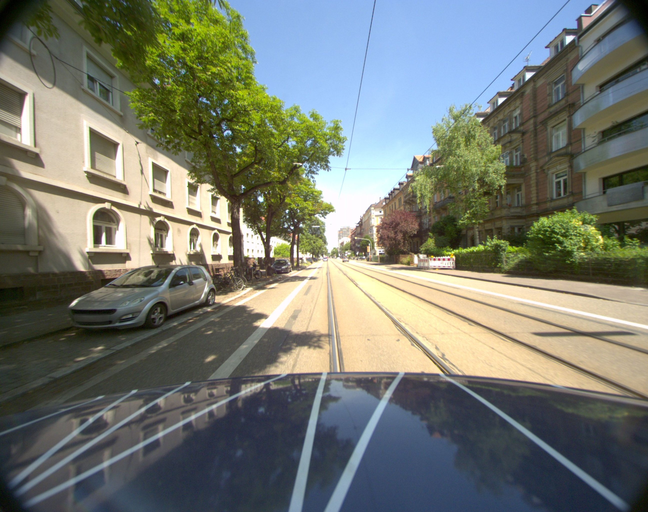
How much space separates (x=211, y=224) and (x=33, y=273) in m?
11.2

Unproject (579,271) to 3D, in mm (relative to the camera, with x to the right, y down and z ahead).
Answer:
(11546, 588, 10315)

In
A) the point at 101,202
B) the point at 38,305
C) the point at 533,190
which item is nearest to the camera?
the point at 38,305

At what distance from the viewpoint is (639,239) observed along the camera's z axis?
14663 mm

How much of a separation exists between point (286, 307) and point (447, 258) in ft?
59.8

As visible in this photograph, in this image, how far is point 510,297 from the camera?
8.83 meters

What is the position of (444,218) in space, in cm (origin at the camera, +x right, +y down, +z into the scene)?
(1599, -536, 3060)

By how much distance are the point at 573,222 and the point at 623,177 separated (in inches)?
248

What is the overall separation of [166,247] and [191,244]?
8.21ft

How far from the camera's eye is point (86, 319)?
4.54m

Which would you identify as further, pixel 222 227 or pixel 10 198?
pixel 222 227

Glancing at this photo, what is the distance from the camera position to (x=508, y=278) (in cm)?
1406

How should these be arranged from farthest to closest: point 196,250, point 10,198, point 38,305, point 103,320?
point 196,250 → point 38,305 → point 10,198 → point 103,320

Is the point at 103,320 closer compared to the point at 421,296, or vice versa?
the point at 103,320

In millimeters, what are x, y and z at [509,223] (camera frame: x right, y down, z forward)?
(15549, -2944, 19245)

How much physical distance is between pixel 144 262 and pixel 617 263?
2037 cm

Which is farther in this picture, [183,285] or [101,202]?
[101,202]

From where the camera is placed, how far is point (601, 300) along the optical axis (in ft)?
24.7

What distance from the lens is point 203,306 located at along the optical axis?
24.3 feet

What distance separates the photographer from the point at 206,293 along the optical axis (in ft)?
25.0

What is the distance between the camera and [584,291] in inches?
359

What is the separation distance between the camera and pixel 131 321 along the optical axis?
4843 mm

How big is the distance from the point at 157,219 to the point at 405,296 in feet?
42.6
